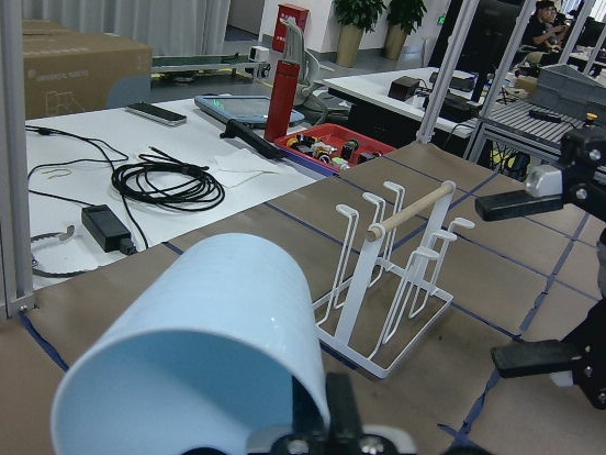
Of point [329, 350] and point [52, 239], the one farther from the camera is point [52, 239].
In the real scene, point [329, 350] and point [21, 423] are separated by 34.0 cm, point to point.
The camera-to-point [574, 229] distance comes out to 115.2 cm.
